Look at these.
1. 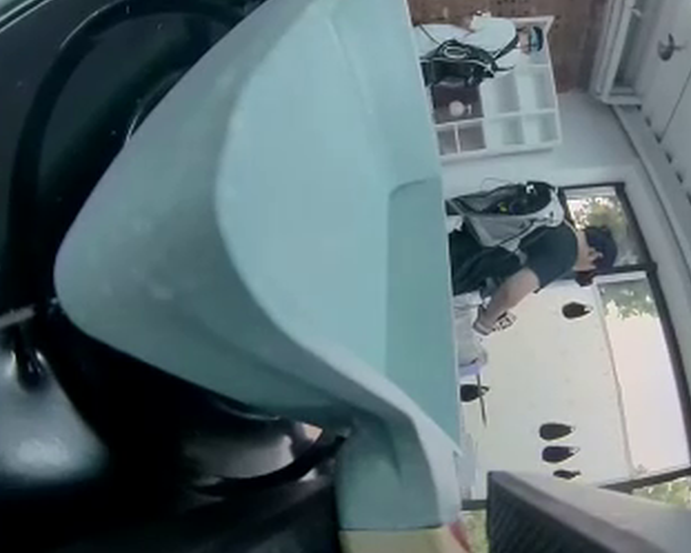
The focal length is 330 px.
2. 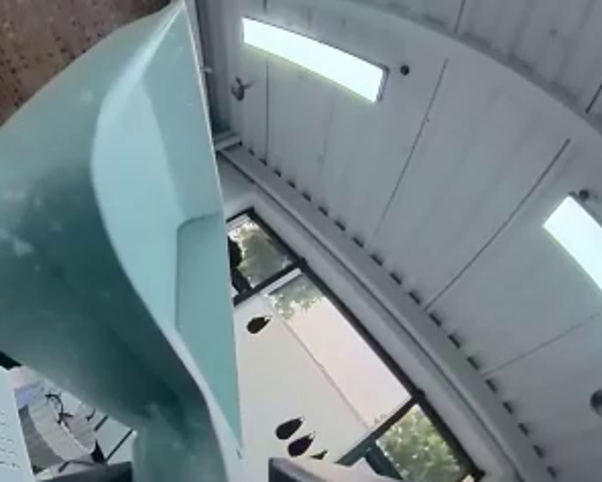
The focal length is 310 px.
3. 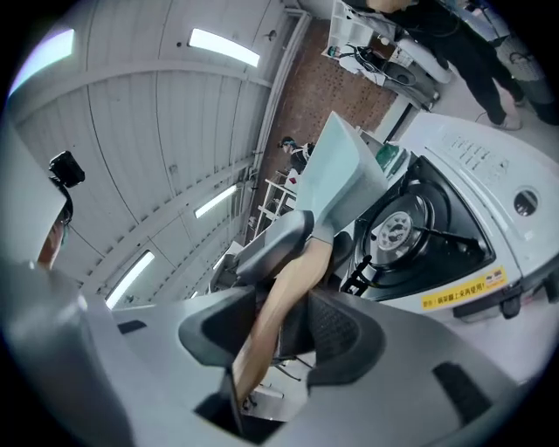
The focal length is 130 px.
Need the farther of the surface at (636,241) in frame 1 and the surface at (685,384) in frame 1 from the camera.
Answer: The surface at (636,241) in frame 1 is further away.
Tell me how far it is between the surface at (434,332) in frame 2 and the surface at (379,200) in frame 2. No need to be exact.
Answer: 1.2 metres
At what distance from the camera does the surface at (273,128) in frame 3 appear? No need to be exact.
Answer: The depth is 2.9 metres.
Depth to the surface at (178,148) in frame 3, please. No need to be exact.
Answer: Its depth is about 1.5 metres.
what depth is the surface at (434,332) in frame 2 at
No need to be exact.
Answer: The camera is 2.6 metres from the surface at (434,332) in frame 2.
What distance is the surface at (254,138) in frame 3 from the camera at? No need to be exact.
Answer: 3.2 metres, roughly.
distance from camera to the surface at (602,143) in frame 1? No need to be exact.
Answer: The surface at (602,143) in frame 1 sits about 2.5 metres away.
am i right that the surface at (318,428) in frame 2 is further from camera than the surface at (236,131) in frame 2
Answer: no
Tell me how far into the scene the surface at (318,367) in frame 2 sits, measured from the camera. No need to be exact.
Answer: Looks like 2.6 metres.
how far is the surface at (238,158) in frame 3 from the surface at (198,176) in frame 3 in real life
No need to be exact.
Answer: Best guess: 1.3 metres.
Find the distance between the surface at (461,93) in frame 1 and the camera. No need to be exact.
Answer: Close to 2.7 metres.
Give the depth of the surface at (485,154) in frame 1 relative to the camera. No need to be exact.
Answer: Depth: 2.7 metres.
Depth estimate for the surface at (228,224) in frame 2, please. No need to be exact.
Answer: 3.5 metres from the camera.
